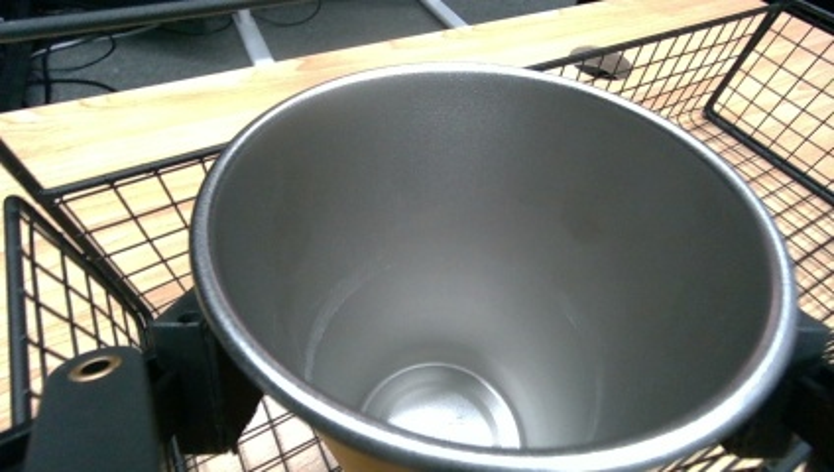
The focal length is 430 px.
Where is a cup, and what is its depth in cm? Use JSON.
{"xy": [492, 266], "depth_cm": 11.0}
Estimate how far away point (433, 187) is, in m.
0.099
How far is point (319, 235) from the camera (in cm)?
8.7
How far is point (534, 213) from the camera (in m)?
0.099
